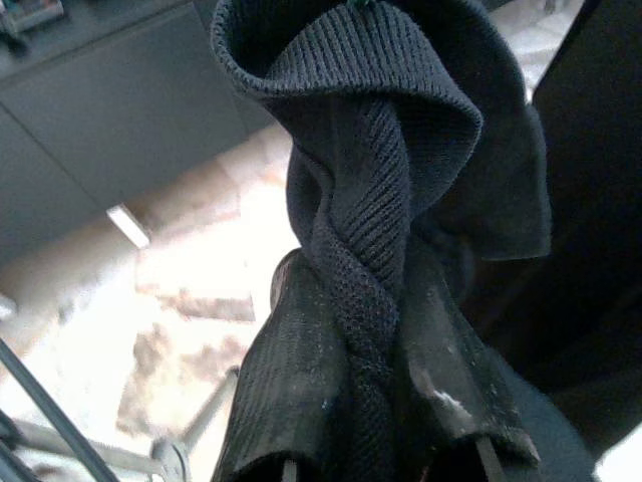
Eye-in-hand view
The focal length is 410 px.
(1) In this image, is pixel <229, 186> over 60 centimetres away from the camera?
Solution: Yes.
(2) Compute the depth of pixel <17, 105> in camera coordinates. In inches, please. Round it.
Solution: Estimated at 25 inches.
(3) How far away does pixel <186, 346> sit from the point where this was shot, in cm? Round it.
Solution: Around 87 centimetres.
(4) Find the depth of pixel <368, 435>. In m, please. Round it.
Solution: 0.06 metres or so.
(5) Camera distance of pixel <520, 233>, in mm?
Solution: 118 millimetres from the camera.
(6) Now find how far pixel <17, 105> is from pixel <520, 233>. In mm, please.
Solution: Looks like 793 millimetres.
